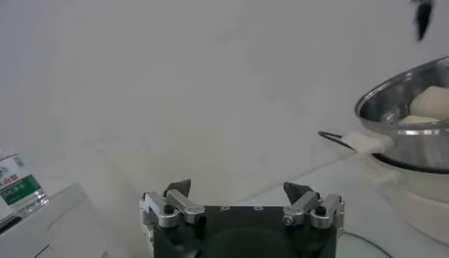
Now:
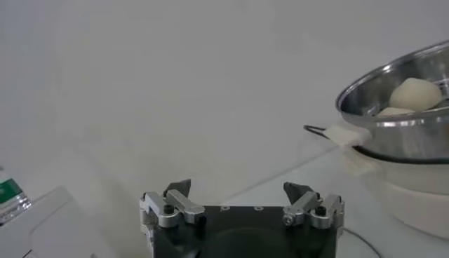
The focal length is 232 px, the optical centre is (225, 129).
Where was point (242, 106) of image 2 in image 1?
[256, 110]
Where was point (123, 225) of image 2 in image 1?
[134, 225]
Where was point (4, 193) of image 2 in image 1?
[24, 188]
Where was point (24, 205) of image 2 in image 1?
[42, 201]
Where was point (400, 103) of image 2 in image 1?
[422, 111]
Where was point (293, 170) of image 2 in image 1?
[306, 176]
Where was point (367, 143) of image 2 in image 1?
[389, 151]
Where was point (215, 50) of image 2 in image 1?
[231, 54]
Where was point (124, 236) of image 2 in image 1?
[134, 236]
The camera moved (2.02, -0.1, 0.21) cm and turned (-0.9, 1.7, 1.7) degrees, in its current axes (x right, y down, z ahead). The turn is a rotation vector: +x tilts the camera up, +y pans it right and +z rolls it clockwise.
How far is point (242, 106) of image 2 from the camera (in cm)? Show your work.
Match in image 1: (256, 110)
Lens distortion: small
Corrected for the turn = (256, 110) rotated by (0.9, -1.7, -1.7) degrees = (248, 106)
Parallax in x = 248 - 242 = 6 px, too small to triangulate
Depth ≈ 67.5 cm
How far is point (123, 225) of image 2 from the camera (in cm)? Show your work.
Match in image 1: (134, 225)
Lens distortion: small
Corrected for the turn = (134, 225) rotated by (0.9, -1.7, -1.7) degrees = (129, 225)
Parallax in x = 129 - 123 = 6 px, too small to triangulate
Depth ≈ 78.0 cm
